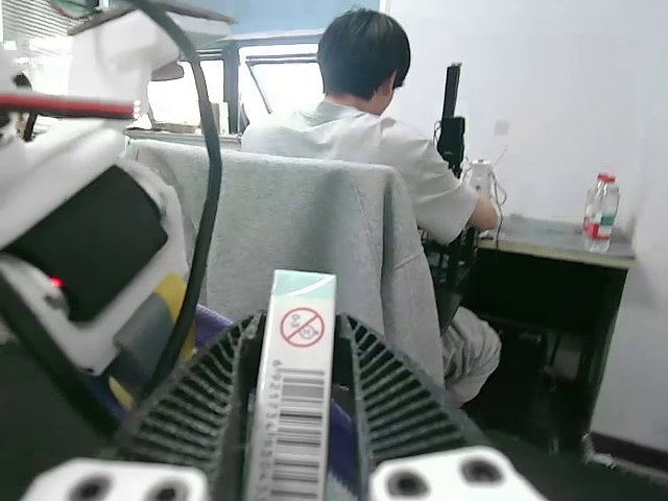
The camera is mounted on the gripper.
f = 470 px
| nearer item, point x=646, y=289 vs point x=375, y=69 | Point x=375, y=69. |
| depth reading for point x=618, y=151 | 151.5 cm. |
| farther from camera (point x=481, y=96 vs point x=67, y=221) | Point x=481, y=96. |
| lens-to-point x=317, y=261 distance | 72.9 cm. |
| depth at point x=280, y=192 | 71.5 cm. |
